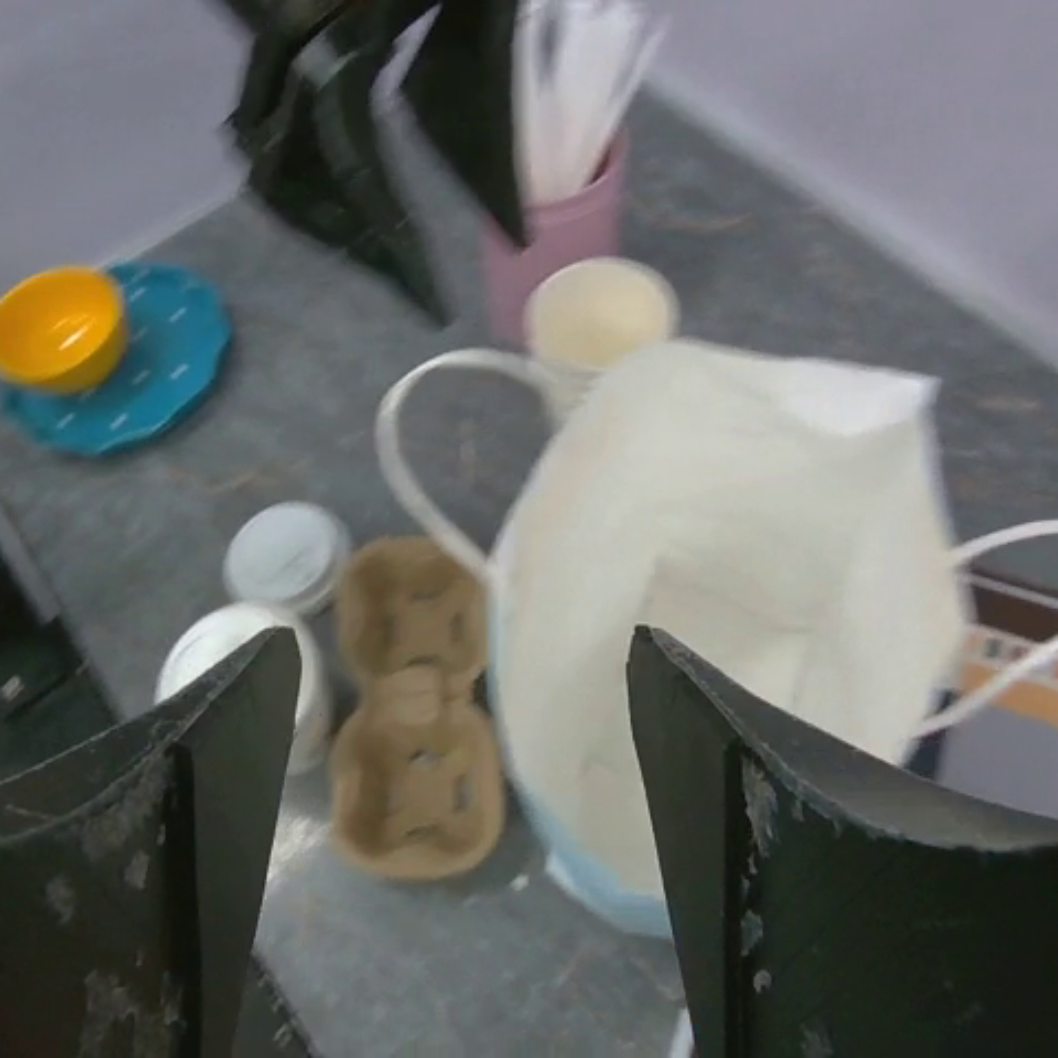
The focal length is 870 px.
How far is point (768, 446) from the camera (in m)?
0.397
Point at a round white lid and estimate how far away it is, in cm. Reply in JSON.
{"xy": [285, 560], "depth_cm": 61.3}
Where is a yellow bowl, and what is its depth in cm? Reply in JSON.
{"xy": [54, 336], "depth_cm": 71.5}
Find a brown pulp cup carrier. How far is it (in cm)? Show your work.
Position in the image: (417, 770)
Edges: (417, 538), (417, 878)
Span in pixels = 878 − 538 = 340 px
True span ≈ 21.1 cm
Depth = focal length × true span / span in pixels = 870 × 21.1 / 340 = 54.0 cm
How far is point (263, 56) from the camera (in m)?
0.252
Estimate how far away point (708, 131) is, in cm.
79.4
